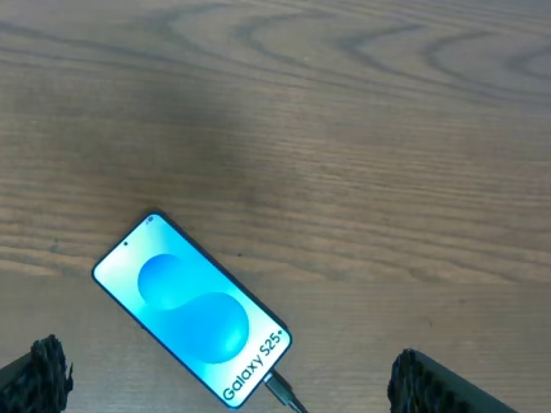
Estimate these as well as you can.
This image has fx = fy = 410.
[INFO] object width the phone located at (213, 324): 0.074m.
